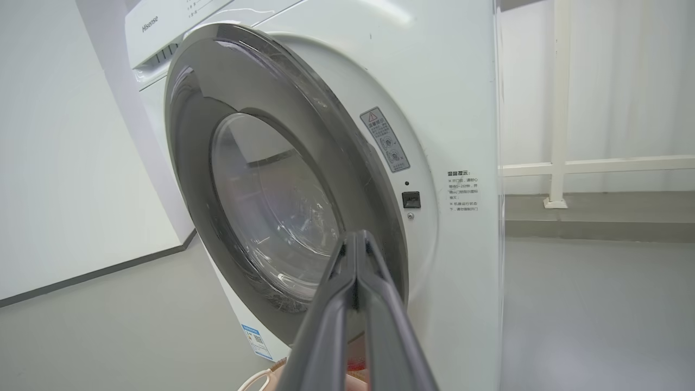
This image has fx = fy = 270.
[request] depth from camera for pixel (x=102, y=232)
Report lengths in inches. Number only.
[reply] 62.1
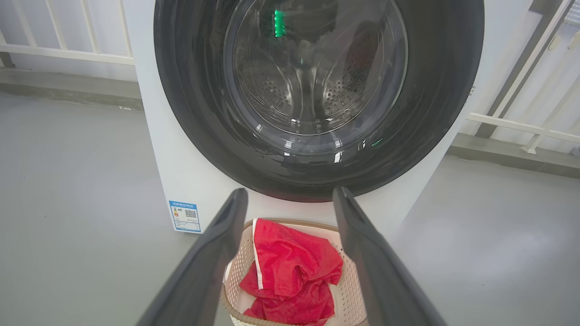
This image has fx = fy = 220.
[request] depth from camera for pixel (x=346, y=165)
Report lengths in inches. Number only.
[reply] 18.6
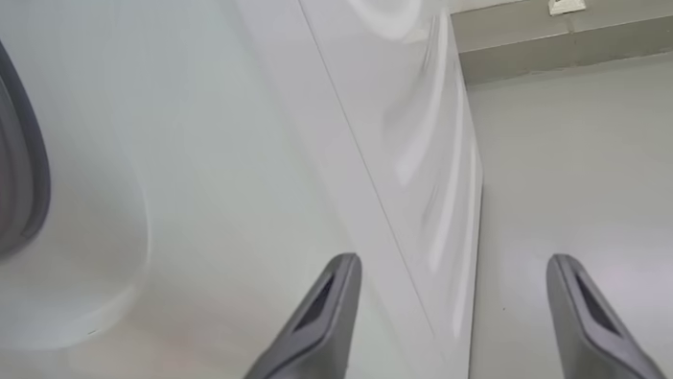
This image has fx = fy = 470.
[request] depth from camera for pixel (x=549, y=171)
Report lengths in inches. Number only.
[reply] 27.9
